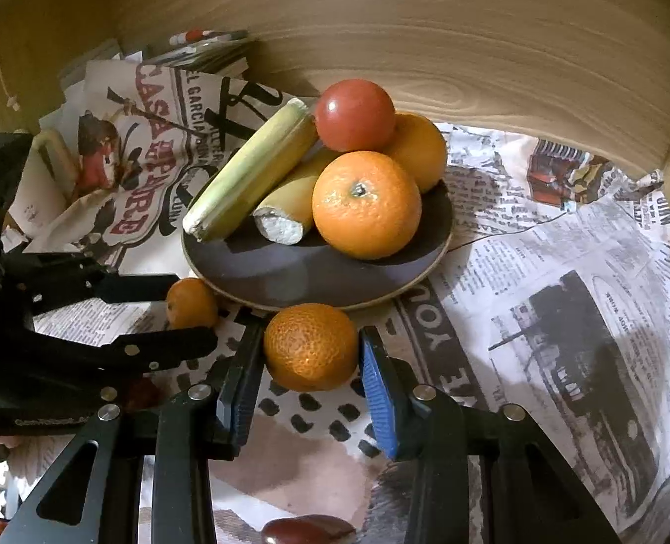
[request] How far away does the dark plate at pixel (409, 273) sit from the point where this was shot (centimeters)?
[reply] About 16.7 centimeters.
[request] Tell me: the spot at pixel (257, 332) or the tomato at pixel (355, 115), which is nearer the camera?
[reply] The spot at pixel (257, 332).
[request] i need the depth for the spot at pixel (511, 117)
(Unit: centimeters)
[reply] About 24.9 centimeters.
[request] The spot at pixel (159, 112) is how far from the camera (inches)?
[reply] About 10.1 inches.
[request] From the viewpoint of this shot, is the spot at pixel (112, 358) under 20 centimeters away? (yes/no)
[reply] Yes.
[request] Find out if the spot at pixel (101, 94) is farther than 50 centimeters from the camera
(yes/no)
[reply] No.
